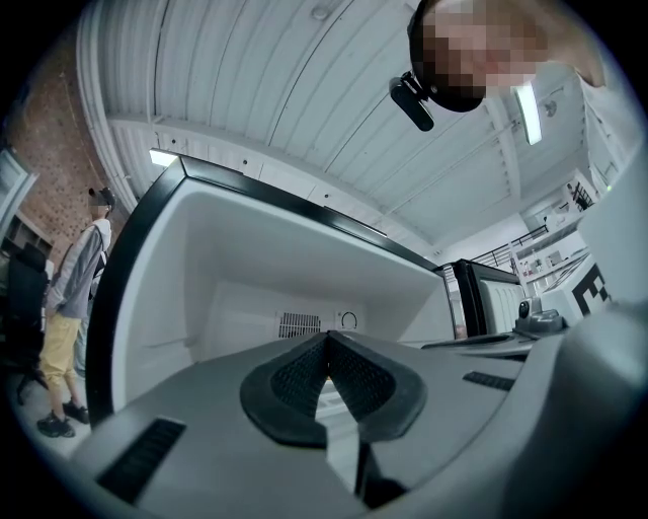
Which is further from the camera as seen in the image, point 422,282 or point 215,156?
point 215,156

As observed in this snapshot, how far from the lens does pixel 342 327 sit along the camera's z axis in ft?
1.085

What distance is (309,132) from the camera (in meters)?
1.326

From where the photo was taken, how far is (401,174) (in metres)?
1.737

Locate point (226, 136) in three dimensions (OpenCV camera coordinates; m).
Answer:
(-1.038, -1.292, 1.181)

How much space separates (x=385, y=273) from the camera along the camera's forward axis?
0.678ft

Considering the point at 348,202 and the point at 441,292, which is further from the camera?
the point at 348,202

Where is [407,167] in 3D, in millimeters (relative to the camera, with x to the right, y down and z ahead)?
(1043, -1159, 1633)

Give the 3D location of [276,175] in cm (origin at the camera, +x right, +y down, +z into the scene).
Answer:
(-62.8, -108.6, 180.2)

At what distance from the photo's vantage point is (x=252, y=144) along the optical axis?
4.353ft

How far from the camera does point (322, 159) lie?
5.314 feet

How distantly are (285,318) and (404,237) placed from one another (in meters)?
2.962

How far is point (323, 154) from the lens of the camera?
61.45 inches

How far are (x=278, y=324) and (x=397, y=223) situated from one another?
2523 mm

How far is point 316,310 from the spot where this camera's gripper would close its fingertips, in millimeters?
212

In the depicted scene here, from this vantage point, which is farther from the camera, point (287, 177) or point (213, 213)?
point (287, 177)

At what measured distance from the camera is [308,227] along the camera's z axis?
5.07 inches

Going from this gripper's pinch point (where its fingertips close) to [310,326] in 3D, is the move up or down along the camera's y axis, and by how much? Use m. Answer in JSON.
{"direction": "down", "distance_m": 0.086}

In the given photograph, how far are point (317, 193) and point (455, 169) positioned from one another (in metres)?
1.956

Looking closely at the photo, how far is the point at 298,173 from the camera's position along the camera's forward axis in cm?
158.5

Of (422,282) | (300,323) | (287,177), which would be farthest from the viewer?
(287,177)

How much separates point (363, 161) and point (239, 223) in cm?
196.0

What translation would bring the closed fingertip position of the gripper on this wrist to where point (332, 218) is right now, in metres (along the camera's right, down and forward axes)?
(-0.001, -0.093, 0.035)

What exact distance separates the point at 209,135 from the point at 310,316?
77.28 inches

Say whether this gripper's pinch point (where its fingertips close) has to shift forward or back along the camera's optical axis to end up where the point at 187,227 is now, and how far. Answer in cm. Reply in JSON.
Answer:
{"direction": "back", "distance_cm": 1.9}

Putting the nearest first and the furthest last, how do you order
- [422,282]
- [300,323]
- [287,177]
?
[422,282]
[300,323]
[287,177]

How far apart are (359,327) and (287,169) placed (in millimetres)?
1736
